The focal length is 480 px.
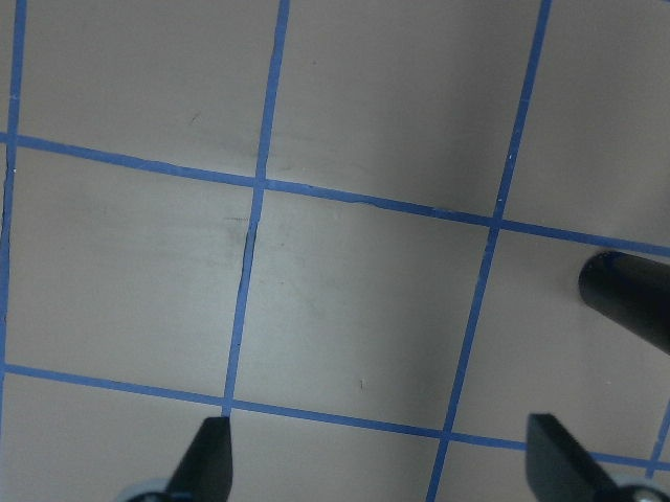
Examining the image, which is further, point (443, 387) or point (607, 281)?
point (443, 387)

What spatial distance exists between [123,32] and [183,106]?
85 millimetres

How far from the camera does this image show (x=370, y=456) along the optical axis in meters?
0.536

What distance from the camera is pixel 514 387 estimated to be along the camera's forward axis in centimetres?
52.4

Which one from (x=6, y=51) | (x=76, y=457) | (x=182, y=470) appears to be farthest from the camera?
(x=76, y=457)

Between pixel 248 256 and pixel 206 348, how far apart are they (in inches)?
4.30

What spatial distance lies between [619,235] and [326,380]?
340mm

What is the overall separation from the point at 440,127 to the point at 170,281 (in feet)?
1.025

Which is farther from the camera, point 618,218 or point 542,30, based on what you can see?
point 618,218

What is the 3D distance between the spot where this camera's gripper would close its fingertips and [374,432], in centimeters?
39.7

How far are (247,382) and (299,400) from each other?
59mm

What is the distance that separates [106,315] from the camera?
0.500m

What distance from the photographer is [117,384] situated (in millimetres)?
514

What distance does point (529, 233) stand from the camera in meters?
0.494

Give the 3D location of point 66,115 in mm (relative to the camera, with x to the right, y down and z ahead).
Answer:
(-262, -129, 463)

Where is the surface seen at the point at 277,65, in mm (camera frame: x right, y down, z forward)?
(-58, -175, 459)

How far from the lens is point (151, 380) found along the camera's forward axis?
0.514 meters

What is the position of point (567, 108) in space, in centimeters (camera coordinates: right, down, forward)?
(22.3, -13.9, 47.2)

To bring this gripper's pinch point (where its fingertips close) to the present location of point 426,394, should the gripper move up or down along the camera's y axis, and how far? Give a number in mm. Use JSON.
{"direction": "down", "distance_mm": 98}

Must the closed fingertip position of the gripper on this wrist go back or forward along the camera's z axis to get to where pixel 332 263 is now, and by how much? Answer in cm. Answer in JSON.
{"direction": "forward", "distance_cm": 33.5}

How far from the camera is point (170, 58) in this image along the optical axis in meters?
0.456

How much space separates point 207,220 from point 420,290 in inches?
8.97

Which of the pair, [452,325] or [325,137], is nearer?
[325,137]

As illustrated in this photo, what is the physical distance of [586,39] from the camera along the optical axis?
0.460 meters

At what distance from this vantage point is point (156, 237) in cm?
48.7

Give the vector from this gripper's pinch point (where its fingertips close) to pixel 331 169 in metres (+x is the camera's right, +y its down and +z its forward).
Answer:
(-0.020, -0.138, 0.318)

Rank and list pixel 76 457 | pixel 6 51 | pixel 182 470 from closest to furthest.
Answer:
pixel 182 470 → pixel 6 51 → pixel 76 457
